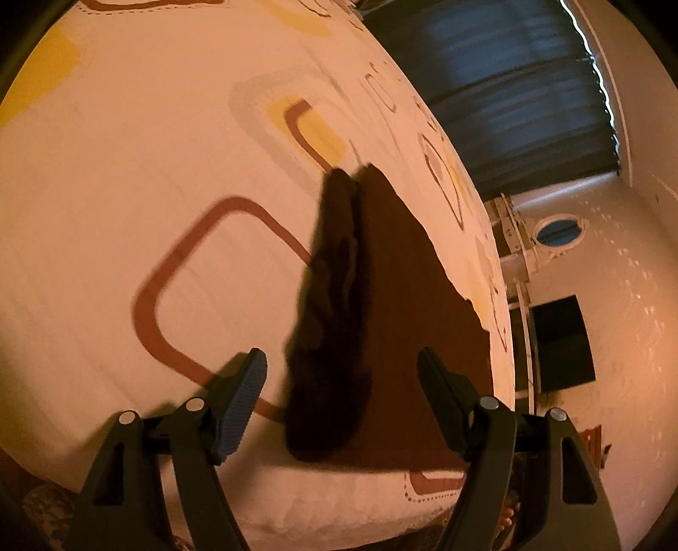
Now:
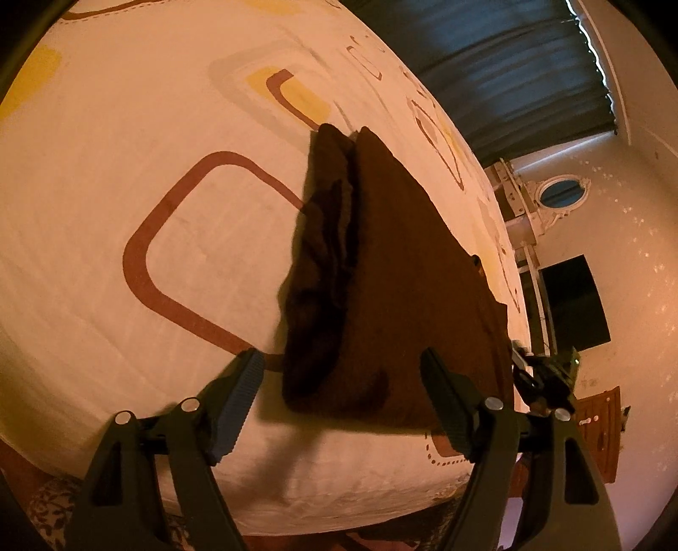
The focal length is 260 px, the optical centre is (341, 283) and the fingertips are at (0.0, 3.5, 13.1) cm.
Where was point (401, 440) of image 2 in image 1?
[382, 480]
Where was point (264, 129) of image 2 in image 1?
[278, 171]
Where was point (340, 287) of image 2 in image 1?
[342, 344]
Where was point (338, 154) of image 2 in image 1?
[347, 203]
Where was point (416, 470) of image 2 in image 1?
[393, 506]
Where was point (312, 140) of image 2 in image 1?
[324, 184]
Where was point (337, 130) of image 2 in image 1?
[347, 175]
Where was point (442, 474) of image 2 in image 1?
[416, 510]
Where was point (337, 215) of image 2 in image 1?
[343, 276]
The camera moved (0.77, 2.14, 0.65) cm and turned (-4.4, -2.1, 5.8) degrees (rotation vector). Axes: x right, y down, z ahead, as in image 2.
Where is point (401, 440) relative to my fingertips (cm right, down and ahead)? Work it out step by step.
Match in image 1: (382, 480)
Lens distortion: too large to triangulate
Estimated depth ≈ 15.2 cm
Right of the camera ≈ 4.2 cm
Down from the camera ≈ 10.8 cm
From the fingertips = (right, down, depth) − fingertips = (4.2, 10.8, 15.2) − (0.0, 3.5, 13.1) = (4.2, 7.3, 2.1) cm
Would the fingertips close on that exact spot? no
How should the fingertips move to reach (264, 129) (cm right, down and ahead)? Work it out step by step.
Match in image 1: (278, 171)
Lens distortion: too large to triangulate
Estimated depth ≈ 14.9 cm
Right of the camera ≈ -5.3 cm
Down from the camera ≈ -10.5 cm
From the fingertips = (right, down, depth) − fingertips = (-5.3, -10.5, 14.9) − (0.0, 3.5, 13.1) = (-5.3, -14.0, 1.8) cm
Would the fingertips close on that exact spot? no
